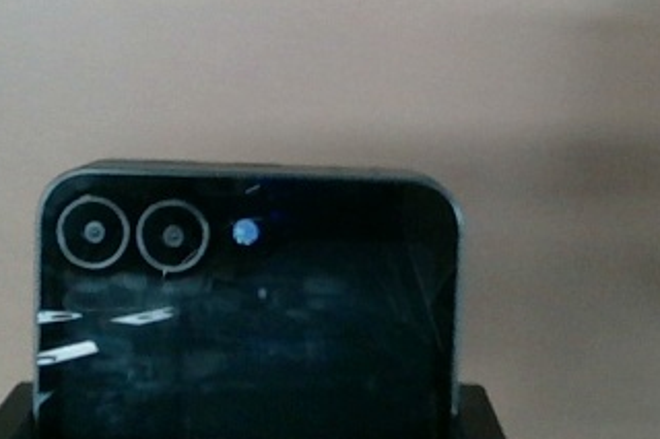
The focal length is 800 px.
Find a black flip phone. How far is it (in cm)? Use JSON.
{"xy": [246, 320], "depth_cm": 14.5}
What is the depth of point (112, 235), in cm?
14.2
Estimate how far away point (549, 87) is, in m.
0.381
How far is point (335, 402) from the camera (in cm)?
14.5
